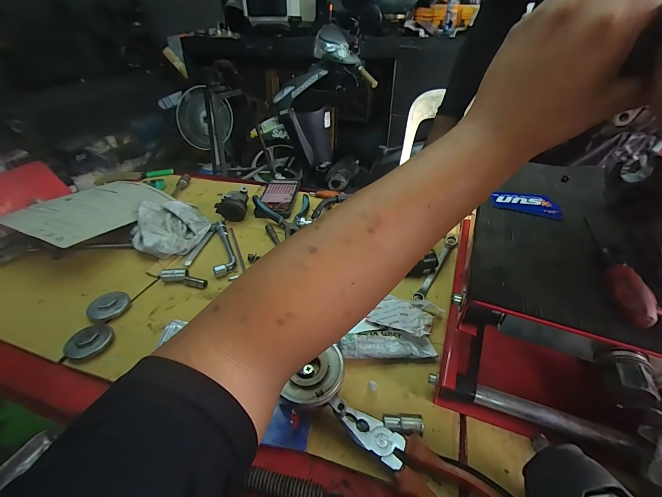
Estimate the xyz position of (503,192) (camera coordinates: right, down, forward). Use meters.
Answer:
(0.219, -0.071, 0.405)

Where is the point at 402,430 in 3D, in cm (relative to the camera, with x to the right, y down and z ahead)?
(7.0, 17.8, 31.2)

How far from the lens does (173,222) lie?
25.55 inches

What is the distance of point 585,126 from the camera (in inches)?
8.87

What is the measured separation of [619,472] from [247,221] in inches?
25.47

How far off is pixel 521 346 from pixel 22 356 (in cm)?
61.7

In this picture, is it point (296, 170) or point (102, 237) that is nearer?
point (102, 237)

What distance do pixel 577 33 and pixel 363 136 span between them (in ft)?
7.402

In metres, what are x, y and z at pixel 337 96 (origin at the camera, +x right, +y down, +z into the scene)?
(0.037, -0.915, 1.922)

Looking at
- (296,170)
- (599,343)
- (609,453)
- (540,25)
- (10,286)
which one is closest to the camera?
(540,25)

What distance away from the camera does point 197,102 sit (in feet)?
8.260

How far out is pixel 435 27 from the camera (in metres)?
1.874

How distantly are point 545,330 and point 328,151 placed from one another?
1.980 m

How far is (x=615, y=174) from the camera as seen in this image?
36.0 centimetres

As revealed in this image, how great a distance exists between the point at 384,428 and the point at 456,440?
7.9 cm

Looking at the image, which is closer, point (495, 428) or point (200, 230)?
point (495, 428)

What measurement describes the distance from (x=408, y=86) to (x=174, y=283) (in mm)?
2081

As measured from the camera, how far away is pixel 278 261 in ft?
0.735

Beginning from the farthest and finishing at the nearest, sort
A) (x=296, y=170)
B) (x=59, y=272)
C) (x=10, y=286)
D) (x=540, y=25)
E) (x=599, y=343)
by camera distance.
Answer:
(x=296, y=170) → (x=59, y=272) → (x=10, y=286) → (x=599, y=343) → (x=540, y=25)

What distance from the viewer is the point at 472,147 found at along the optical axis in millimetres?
229

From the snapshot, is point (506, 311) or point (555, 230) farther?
point (555, 230)

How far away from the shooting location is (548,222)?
1.160ft

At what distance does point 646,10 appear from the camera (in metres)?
0.176
